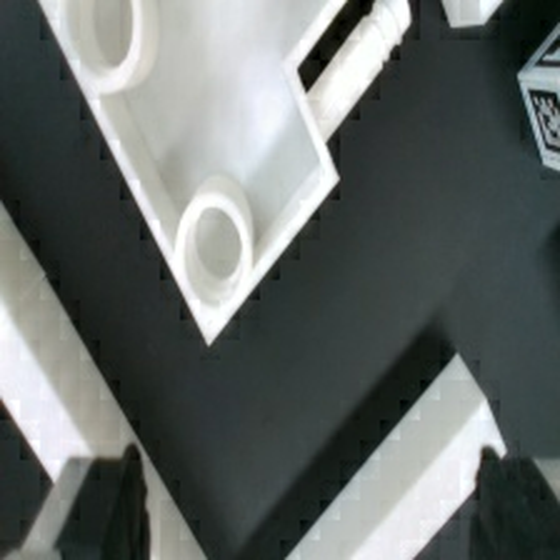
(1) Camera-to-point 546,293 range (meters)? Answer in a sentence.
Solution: I'd estimate 0.207 m.
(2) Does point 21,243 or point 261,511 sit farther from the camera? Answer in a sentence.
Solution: Point 261,511 is deeper.
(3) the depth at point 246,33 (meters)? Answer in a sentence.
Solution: The camera is 0.179 m from point 246,33.
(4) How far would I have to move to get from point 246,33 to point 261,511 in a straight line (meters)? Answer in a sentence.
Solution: I get 0.143 m.
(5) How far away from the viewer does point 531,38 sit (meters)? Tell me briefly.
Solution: Maybe 0.185 m.
